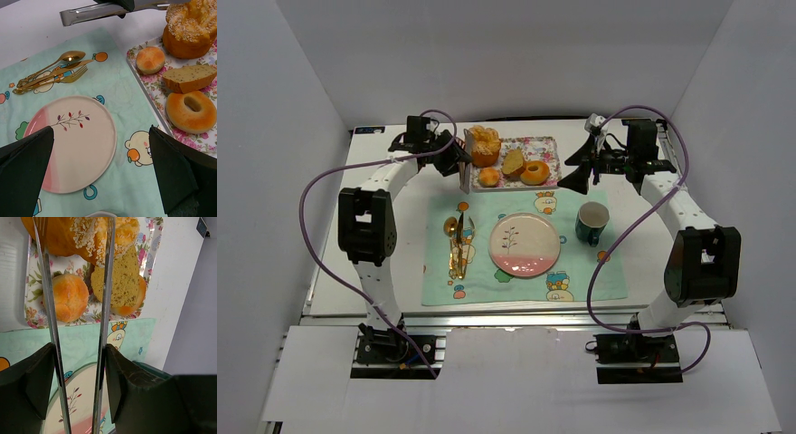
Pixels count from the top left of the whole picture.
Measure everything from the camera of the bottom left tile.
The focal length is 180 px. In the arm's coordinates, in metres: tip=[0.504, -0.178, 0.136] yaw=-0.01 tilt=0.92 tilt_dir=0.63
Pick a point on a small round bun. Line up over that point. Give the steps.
Small round bun: pixel (67, 297)
Spot straight below the gripper: (23, 319)
Offset right in the image ~ 0.049 m
Offset up in the image ~ 0.022 m
Image right, in the arm's axes = (cos(yaw), sin(yaw)) = (cos(-0.01), sin(-0.01)) = (1.000, -0.010)
Image up, in the arm's axes = (-sin(yaw), cos(yaw)) = (0.010, 1.000)
Move = offset right * image right + offset up * image up = 0.049 * (1.000, -0.010) + 0.022 * (0.010, 1.000) = (0.049, 0.022) m
Goal = tip + move = (0.504, -0.178) + (0.049, 0.022) = (0.553, -0.156) m
Length of the move = sqrt(0.049**2 + 0.022**2) = 0.054 m
Lined up before moving (within 0.02 m)? 0.054 >= 0.02, so no
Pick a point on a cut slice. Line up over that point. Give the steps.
Cut slice: pixel (120, 280)
Spot straight below the gripper: (23, 319)
Offset right in the image ~ 0.150 m
Offset up in the image ~ 0.035 m
Image right, in the arm's axes = (cos(yaw), sin(yaw)) = (cos(-0.01), sin(-0.01)) = (1.000, -0.010)
Image up, in the arm's axes = (-sin(yaw), cos(yaw)) = (0.010, 1.000)
Move = offset right * image right + offset up * image up = 0.150 * (1.000, -0.010) + 0.035 * (0.010, 1.000) = (0.150, 0.034) m
Goal = tip + move = (0.504, -0.178) + (0.150, 0.034) = (0.654, -0.144) m
Length of the move = sqrt(0.150**2 + 0.034**2) = 0.154 m
Lined up before moving (within 0.02 m)? 0.154 >= 0.02, so no
